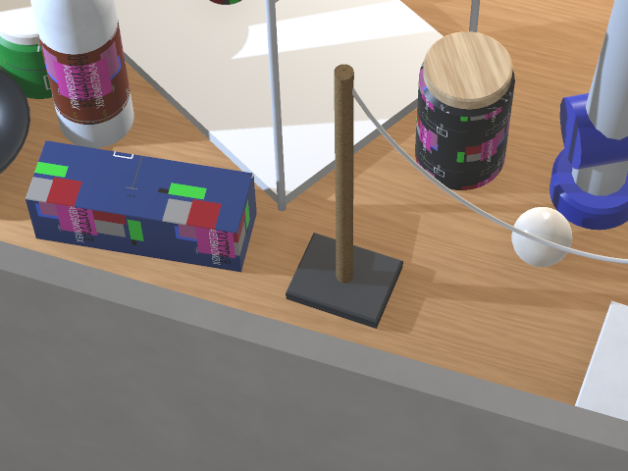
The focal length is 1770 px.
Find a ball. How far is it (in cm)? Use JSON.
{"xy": [546, 229], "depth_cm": 164.1}
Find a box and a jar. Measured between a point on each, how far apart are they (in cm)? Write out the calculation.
Box: at (142, 205), depth ≈ 164.6 cm
Jar: at (464, 110), depth ≈ 162.4 cm
Gap across the image ≈ 31.0 cm
Depth gap = 164.6 - 162.4 = 2.2 cm
Total distance = sqrt(gap across the image^2 + depth gap^2) = sqrt(31.0^2 + 2.2^2) = 31.1 cm
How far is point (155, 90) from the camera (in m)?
1.81
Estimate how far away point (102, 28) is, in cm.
163.0
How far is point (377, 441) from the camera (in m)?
1.18
